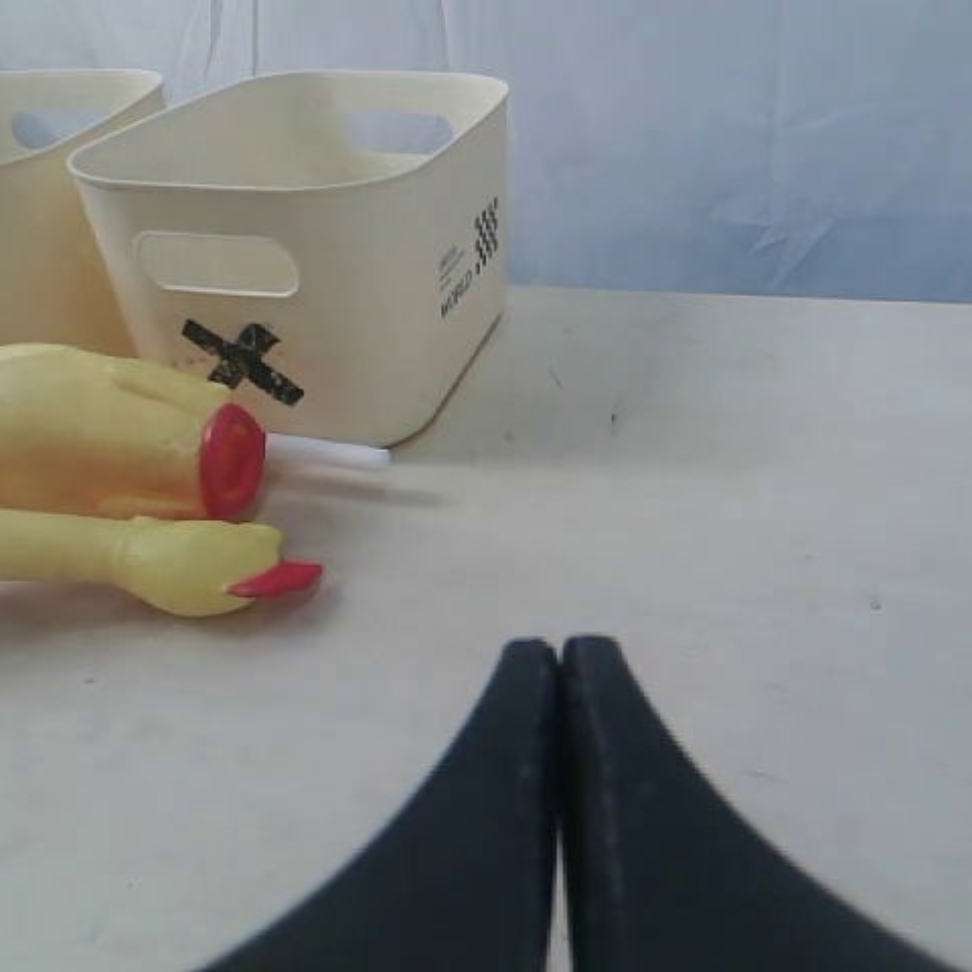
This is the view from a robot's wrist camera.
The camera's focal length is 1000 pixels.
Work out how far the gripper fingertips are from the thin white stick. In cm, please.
41 cm
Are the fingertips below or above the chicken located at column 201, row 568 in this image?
below
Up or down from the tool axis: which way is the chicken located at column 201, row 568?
down
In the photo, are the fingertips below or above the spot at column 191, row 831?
above
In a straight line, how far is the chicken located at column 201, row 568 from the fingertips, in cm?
30 cm
